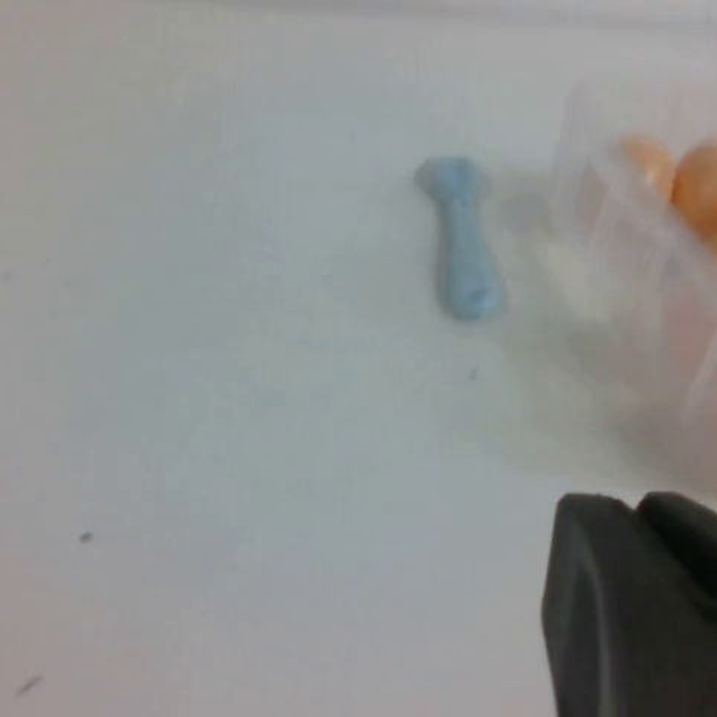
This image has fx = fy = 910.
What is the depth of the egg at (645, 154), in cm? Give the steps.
Physical span ~ 3.2 cm
Edges: (627, 136), (672, 182)
Span in pixels = sqrt((672 - 627)**2 + (182 - 136)**2) = 64 px
Distance from the camera = focal length * physical span / span in pixels = 910 * 3.2 / 64 = 45.5 cm
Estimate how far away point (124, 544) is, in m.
0.29
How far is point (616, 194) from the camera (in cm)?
41.9
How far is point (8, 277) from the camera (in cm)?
41.2
